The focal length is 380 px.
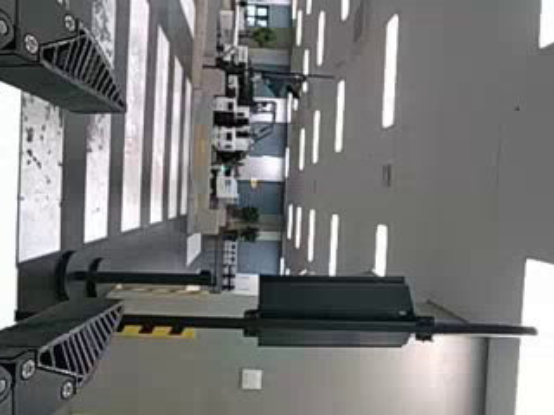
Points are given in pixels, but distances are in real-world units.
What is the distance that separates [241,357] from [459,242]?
184.1cm

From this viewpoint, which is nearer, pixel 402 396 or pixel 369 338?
pixel 369 338

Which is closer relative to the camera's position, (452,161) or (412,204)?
(452,161)

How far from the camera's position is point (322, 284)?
1.773m

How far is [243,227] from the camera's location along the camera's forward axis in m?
13.091

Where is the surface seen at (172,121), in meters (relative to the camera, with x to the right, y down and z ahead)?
(-1.439, -1.176, 5.052)

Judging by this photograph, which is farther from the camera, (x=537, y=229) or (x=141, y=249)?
(x=141, y=249)

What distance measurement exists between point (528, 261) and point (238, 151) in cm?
912.7

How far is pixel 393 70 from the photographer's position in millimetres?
4486

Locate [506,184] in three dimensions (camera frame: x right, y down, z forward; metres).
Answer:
(1.443, -0.148, 2.430)

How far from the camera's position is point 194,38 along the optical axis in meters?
6.409

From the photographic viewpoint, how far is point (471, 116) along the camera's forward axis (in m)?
2.847

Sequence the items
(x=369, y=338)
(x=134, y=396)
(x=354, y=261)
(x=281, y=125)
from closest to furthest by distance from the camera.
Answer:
(x=369, y=338) → (x=134, y=396) → (x=354, y=261) → (x=281, y=125)

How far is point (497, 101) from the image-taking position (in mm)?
2552

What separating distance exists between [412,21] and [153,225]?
3.627m

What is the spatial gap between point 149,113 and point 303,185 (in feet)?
21.532

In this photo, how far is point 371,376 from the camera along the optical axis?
246.1cm

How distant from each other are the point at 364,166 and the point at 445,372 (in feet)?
11.012

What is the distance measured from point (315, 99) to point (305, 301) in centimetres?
818.5

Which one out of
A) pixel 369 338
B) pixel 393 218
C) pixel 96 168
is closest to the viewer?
pixel 369 338

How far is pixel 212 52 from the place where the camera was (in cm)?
706.7

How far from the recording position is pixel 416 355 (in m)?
2.483

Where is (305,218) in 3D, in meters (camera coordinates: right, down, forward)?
(0.709, 0.286, 9.595)
